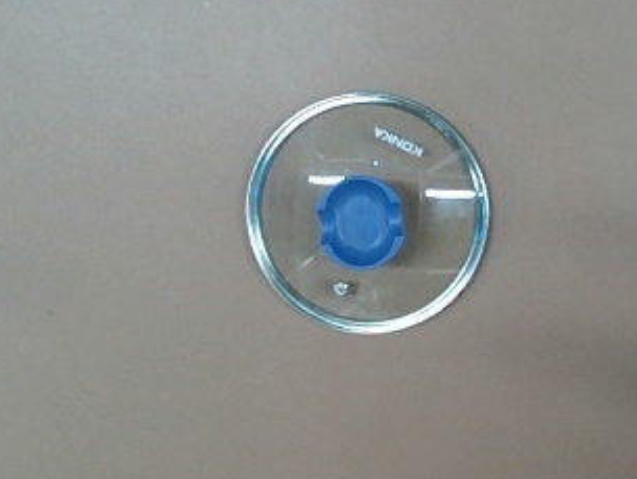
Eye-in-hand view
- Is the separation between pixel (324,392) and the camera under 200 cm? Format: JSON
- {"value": true}
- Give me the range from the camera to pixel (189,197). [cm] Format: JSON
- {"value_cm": 60.2}
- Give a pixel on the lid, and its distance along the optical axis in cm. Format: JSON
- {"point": [368, 216], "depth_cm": 52.4}
